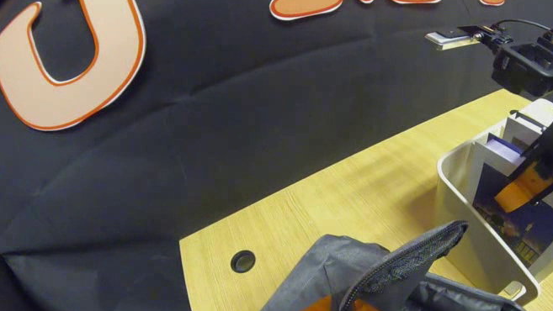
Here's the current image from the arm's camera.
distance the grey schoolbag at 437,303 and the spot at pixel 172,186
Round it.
They're about 52 cm apart.

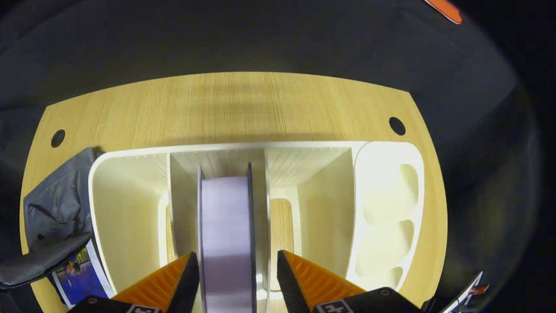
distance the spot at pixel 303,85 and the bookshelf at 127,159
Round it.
They're about 44 cm apart.

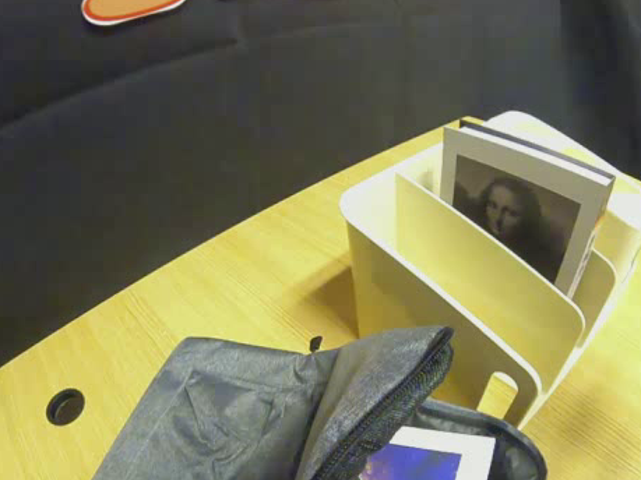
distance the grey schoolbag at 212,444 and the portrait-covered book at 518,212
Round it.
They're about 39 cm apart.

